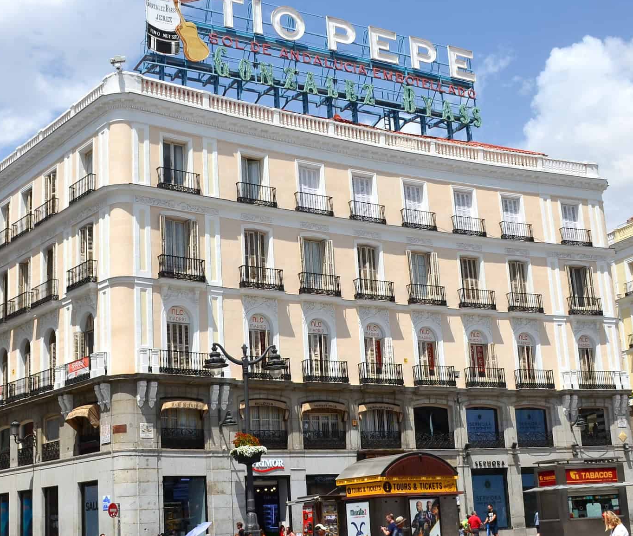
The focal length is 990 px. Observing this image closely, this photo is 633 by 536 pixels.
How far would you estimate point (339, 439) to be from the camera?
42449 mm

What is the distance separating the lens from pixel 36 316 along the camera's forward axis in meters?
43.1

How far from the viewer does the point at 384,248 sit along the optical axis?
151 feet

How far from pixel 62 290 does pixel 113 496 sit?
9667mm

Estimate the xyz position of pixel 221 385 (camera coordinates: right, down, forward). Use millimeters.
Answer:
(-3756, 4663, 39091)

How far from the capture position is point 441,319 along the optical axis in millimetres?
46711

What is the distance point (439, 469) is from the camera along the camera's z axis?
1189 inches

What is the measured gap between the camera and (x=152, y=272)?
38.9m

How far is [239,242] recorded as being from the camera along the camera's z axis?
137 feet

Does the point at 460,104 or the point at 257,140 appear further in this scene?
the point at 460,104

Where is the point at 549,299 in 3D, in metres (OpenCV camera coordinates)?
(11.65, 1.58, 49.79)

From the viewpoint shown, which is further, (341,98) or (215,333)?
(341,98)

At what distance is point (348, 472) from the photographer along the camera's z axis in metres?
30.1

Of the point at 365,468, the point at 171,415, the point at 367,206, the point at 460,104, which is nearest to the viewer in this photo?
the point at 365,468

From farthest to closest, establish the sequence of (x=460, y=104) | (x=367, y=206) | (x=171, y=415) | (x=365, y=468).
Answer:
(x=460, y=104) → (x=367, y=206) → (x=171, y=415) → (x=365, y=468)

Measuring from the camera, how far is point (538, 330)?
161 feet

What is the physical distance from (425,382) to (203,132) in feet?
49.1

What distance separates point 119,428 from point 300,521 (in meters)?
8.44

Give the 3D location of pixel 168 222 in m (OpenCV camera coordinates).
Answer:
(-6.04, -1.83, 40.21)

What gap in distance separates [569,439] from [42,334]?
25323 millimetres

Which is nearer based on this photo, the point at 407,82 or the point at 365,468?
the point at 365,468

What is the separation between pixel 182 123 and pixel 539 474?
1999 centimetres

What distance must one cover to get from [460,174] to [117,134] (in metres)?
18.0
